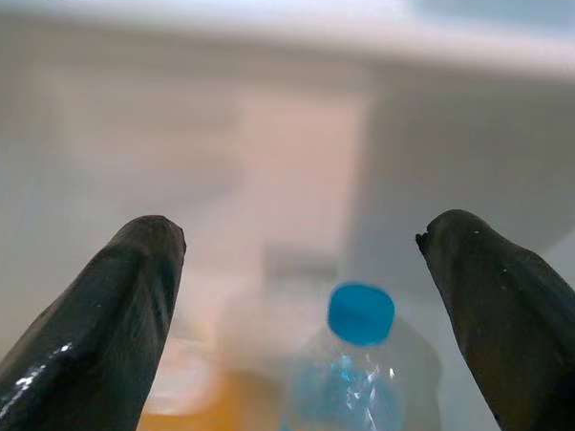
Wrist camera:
| point-to-point distance the surface at (170,314)–the surface at (507,369) | 3 inches |
| Euclidean distance the surface at (494,334) to the surface at (95,259) | 3 inches |
| camera range to the surface at (426,259) | 4 inches |
| sensor-to-surface at (485,371) distance | 3 inches |
